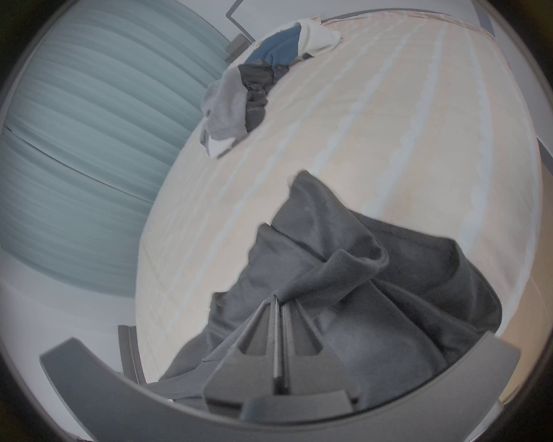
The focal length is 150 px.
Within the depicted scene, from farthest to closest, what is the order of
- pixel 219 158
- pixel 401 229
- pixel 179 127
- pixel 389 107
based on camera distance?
pixel 179 127 > pixel 219 158 > pixel 389 107 > pixel 401 229

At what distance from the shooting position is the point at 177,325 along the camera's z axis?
9.71 inches

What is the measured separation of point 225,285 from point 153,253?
57.2cm

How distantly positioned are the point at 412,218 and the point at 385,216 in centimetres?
2.2

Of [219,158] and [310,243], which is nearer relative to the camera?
[310,243]

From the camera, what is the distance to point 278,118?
0.790 ft

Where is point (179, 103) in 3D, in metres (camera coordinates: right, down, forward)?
(-0.836, -1.016, 0.931)

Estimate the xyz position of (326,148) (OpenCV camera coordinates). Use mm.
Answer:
(58, -84, 158)

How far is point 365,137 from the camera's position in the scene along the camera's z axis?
0.430 ft

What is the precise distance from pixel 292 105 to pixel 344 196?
217mm

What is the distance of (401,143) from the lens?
4.17 inches

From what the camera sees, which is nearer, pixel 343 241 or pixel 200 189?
pixel 343 241

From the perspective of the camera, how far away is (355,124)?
0.143 meters

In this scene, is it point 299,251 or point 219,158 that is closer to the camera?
point 299,251

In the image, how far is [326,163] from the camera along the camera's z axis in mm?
152

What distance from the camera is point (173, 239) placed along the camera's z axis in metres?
0.381

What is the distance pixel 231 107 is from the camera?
9.80 inches

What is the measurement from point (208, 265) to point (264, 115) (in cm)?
31.4

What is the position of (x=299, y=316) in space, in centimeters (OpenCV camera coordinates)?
(1.2, 4.7, 6.6)

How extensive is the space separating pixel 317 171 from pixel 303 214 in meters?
0.053

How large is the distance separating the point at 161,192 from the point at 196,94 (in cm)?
92.6

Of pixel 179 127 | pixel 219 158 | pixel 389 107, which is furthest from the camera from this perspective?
pixel 179 127

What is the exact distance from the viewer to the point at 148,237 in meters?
0.737
